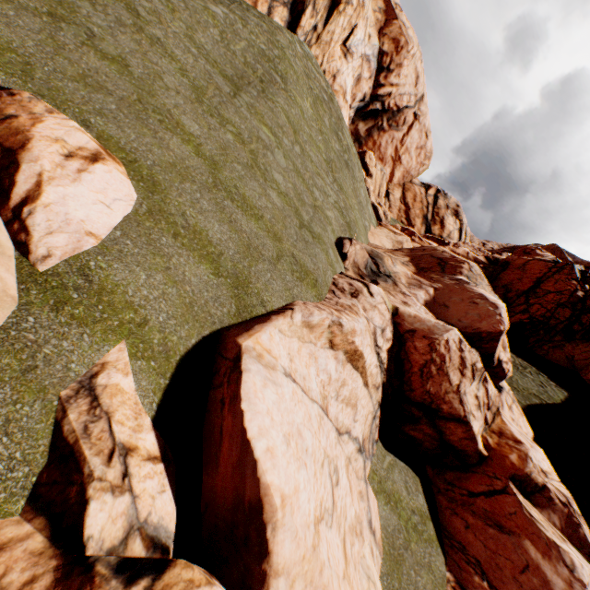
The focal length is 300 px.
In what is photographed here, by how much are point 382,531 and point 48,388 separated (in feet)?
32.9

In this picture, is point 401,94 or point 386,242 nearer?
point 386,242

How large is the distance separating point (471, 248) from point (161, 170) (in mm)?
58936

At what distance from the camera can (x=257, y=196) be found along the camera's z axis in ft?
35.6

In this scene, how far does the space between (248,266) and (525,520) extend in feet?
44.1

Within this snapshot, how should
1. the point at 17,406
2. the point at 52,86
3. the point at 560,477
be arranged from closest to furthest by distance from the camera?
the point at 17,406, the point at 52,86, the point at 560,477

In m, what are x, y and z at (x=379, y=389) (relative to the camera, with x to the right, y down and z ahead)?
(3.34, 3.74, 11.67)

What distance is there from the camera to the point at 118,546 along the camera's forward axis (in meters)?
3.43

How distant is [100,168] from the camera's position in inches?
244

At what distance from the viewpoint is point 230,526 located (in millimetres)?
4656

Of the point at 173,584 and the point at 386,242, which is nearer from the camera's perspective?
the point at 173,584

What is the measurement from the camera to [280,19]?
2339 centimetres

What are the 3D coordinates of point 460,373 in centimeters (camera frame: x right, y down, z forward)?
(697, 332, 1242)

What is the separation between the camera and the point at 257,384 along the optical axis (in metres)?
5.57

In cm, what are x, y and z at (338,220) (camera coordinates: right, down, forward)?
(263, -446, 1773)

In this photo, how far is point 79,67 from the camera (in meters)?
7.78

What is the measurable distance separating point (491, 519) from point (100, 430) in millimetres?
13743

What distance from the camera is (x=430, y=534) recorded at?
1052cm

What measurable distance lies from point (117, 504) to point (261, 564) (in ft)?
7.42

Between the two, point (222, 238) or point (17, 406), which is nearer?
point (17, 406)

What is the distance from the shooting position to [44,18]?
790 centimetres

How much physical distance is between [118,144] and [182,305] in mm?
4517

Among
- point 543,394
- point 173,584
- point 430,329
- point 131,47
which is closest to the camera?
point 173,584
